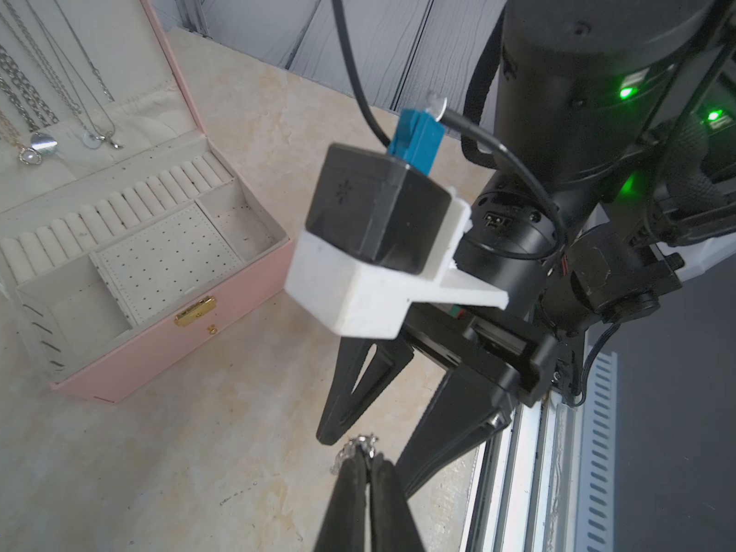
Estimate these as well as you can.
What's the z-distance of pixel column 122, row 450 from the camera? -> roughly 0.274 metres
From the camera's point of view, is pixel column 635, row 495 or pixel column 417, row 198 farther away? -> pixel column 635, row 495
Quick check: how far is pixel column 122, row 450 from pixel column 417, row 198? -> roughly 0.357 metres
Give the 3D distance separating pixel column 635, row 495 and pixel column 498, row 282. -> roughly 0.359 metres
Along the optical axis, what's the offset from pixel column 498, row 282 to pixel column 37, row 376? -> roughly 0.138 metres
